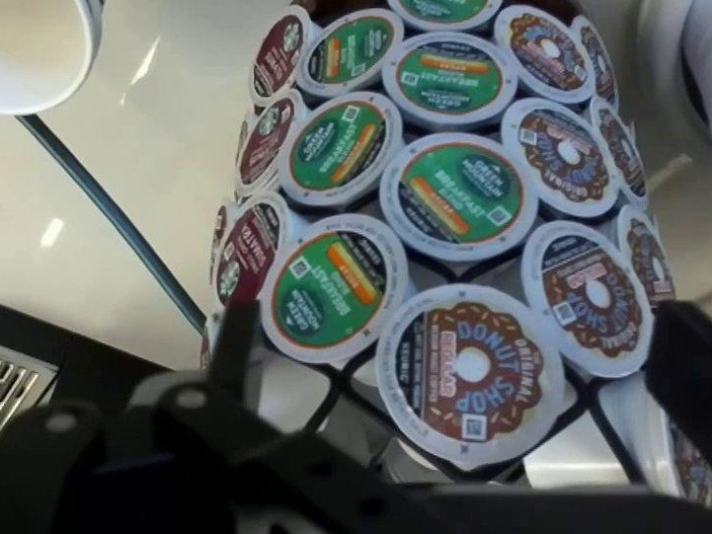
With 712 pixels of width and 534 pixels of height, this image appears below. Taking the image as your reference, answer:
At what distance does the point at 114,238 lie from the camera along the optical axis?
53.9cm

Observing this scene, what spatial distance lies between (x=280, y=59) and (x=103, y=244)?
0.866 feet

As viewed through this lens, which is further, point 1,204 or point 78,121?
point 1,204

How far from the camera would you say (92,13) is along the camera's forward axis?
0.262 metres

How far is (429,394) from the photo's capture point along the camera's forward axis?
19.9 cm

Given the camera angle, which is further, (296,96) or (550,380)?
(296,96)

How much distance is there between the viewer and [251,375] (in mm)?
134

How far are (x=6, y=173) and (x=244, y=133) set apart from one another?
0.232 m

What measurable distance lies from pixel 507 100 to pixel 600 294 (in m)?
0.086

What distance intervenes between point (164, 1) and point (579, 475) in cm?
31.4

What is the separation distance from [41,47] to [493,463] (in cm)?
24.7

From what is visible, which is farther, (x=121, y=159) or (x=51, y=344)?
(x=51, y=344)

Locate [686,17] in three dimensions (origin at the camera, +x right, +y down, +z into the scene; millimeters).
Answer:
(159, -121, 354)

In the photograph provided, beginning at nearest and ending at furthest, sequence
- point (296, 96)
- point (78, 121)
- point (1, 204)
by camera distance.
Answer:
point (296, 96) → point (78, 121) → point (1, 204)

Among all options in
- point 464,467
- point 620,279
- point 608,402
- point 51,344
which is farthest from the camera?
point 51,344

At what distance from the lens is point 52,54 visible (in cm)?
29.5

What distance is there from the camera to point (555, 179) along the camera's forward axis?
259 millimetres

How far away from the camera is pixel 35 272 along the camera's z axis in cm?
57.2

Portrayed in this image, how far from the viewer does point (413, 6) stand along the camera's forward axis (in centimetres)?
31.9

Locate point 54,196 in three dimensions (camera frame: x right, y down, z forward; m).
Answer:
(-0.215, -0.050, 0.504)

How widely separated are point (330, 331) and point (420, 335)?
0.031 m

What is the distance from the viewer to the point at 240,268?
26.9 centimetres

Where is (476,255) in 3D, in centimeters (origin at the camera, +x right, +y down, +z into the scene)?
(3.8, -0.4, 23.0)
